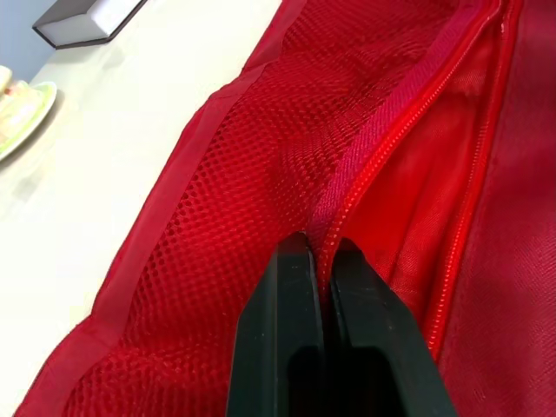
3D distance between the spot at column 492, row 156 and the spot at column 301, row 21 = 0.111 m.
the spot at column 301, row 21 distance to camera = 0.170 m.
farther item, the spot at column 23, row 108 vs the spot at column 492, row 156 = The spot at column 23, row 108.
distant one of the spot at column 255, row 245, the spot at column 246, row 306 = The spot at column 255, row 245.
